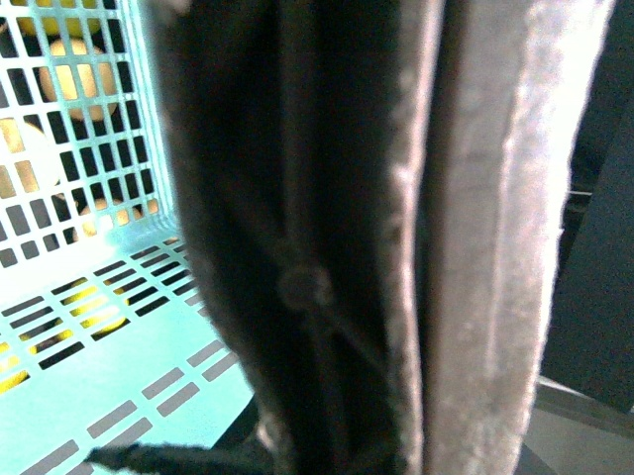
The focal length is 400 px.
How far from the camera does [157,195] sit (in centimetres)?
32.1

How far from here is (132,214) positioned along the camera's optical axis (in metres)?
0.324

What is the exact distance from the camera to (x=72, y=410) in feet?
0.667

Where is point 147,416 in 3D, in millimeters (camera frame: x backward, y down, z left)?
(-202, 89, 87)

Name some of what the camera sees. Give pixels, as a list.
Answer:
- slotted basket (89, 366)

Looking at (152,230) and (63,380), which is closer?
(63,380)

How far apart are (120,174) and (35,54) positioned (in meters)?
0.089

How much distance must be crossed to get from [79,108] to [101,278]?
0.118 metres

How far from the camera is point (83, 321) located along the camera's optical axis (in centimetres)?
26.7

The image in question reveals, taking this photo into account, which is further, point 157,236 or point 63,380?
point 157,236

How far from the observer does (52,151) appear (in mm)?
254

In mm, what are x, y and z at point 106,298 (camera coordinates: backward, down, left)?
(-275, 39, 147)

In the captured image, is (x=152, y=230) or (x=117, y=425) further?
(x=152, y=230)

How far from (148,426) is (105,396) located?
33 mm

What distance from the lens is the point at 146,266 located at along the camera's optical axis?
314 millimetres

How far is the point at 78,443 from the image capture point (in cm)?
19.0

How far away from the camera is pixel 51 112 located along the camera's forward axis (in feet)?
0.790

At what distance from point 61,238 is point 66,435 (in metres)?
0.140
